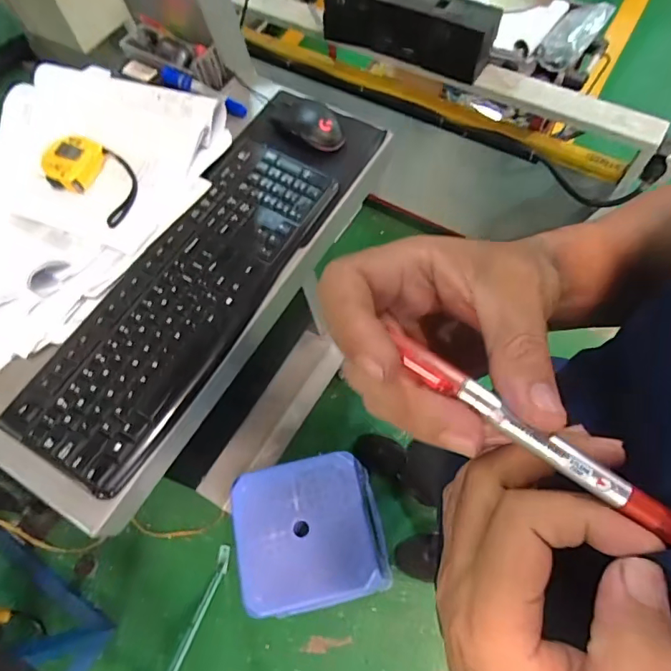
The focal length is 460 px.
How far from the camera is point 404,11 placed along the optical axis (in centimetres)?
105.2

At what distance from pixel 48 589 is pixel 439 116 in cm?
181.9

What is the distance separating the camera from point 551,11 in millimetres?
1214

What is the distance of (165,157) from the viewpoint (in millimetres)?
596

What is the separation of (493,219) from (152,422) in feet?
4.612

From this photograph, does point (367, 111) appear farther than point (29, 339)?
Yes

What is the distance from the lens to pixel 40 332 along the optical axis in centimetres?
50.9

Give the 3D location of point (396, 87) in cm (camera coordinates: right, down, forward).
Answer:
(17.6, -71.6, 133.9)

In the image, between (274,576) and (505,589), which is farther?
(274,576)

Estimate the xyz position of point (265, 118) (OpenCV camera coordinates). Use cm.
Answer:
(-10.0, -31.1, 66.4)

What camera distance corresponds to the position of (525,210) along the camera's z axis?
1464 millimetres

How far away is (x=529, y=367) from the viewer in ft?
0.561

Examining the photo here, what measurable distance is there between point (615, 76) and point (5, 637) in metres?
3.223

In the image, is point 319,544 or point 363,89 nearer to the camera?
point 319,544

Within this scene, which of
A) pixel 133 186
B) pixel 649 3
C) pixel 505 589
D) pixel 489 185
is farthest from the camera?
pixel 649 3

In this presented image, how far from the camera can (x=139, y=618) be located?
52.84 inches

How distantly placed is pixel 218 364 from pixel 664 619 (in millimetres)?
441

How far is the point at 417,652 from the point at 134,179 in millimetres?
1330

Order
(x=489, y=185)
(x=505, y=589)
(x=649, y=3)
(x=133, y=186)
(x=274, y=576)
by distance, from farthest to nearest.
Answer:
(x=649, y=3) → (x=489, y=185) → (x=274, y=576) → (x=133, y=186) → (x=505, y=589)

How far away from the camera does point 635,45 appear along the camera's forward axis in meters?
2.168

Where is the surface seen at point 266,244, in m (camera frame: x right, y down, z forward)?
(-0.080, -0.107, 0.544)

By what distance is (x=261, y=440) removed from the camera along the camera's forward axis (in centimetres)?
139.5

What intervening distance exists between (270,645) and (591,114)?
5.179 ft
